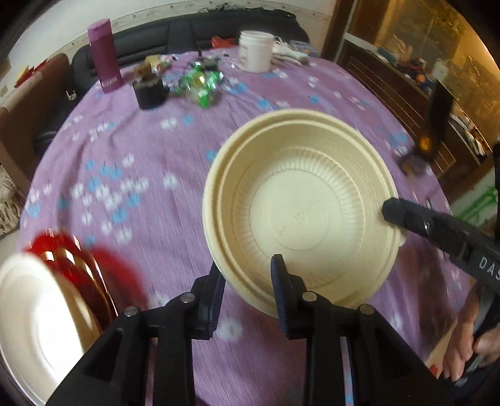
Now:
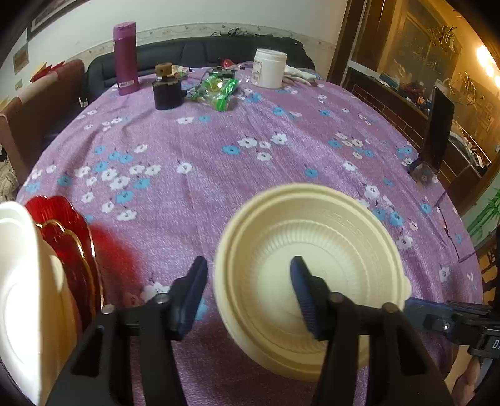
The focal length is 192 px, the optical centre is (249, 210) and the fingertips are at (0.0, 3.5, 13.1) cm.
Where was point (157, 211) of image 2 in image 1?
[150, 229]
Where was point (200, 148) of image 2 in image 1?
[184, 157]
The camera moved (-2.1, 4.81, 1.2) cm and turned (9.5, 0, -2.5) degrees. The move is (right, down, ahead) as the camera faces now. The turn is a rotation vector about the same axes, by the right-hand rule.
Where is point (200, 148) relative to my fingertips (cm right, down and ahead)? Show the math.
In image 1: (184, 157)
Lens distortion: small
With the camera's turn undone = (184, 157) rotated by (-9.5, 0, 2.5) degrees = (188, 187)
Parallax in y = 187 − 148 = 39 px
Pixels from centre = 187 − 210 = -23 px
Depth = (focal length × move down − pixels from centre × move ahead) ÷ parallax = (192 × 4.81 − (-23) × 1.2) ÷ 39 = (923.52 − (-27.6)) ÷ 39 = 951.12 ÷ 39 = 24.4 cm
Right of the camera ≈ -6.6 cm
Down from the camera ≈ -8.3 cm
From the fingertips = (right, down, depth) − fingertips = (-6.6, -8.3, 24.4) − (0.0, 3.5, 13.1) = (-6.6, -11.8, 11.3) cm
Is that point where the fingertips would close? no
